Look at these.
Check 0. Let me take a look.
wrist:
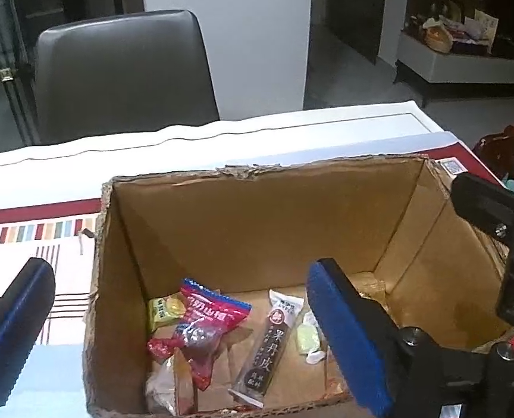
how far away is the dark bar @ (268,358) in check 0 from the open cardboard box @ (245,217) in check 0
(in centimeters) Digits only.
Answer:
11.5
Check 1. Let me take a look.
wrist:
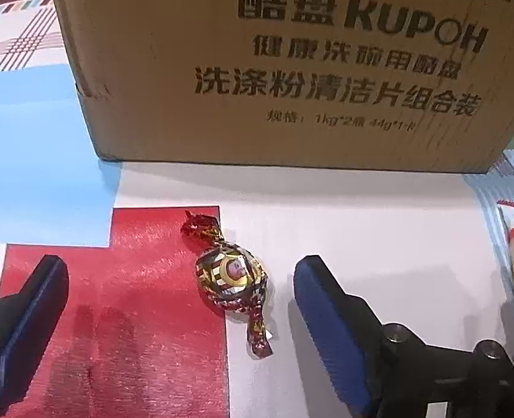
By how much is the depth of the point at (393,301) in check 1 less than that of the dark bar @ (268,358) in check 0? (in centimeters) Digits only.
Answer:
12.6
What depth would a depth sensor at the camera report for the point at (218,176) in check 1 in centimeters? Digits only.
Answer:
17.7
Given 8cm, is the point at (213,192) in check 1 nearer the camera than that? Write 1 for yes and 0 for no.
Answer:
0
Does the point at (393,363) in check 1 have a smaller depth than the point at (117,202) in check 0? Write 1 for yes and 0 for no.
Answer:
1
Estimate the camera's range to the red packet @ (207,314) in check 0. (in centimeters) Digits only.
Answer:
26.9
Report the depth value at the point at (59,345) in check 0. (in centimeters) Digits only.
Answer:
27.9
